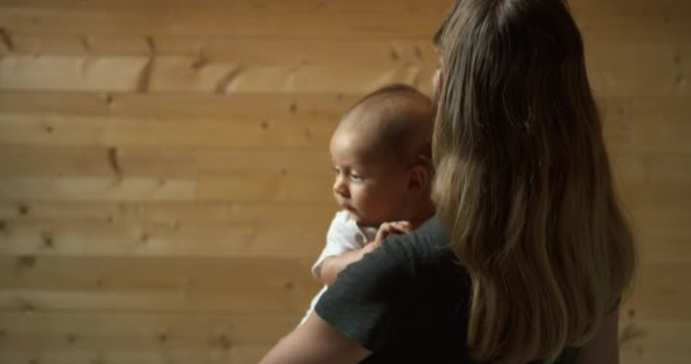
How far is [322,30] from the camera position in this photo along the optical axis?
93.8 inches

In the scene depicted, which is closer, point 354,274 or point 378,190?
point 354,274

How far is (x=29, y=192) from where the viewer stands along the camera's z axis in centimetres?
248

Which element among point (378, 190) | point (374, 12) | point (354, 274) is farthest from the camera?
point (374, 12)

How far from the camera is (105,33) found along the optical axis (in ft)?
7.90

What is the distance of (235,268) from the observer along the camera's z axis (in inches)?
97.3

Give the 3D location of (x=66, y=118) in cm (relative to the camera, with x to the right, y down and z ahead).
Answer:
(-83, -19, 245)

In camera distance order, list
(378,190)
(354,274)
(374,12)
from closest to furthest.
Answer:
(354,274)
(378,190)
(374,12)

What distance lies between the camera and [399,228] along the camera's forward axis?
3.94ft

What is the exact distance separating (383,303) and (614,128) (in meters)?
1.71

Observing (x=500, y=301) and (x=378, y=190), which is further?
(x=378, y=190)

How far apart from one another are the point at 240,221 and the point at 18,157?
2.28 feet

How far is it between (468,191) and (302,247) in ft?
5.14

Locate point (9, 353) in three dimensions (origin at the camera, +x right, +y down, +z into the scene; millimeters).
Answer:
(-1038, 529, 2540)

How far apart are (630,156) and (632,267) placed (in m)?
1.48

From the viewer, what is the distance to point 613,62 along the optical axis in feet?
7.88

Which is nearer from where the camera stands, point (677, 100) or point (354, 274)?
point (354, 274)

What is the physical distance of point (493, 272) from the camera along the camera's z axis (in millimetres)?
937

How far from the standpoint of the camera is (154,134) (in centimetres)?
244

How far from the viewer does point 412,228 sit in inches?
51.3

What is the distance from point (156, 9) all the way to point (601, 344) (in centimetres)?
171

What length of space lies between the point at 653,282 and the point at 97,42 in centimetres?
182

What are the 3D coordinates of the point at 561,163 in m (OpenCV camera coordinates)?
(0.25, -0.02, 0.93)
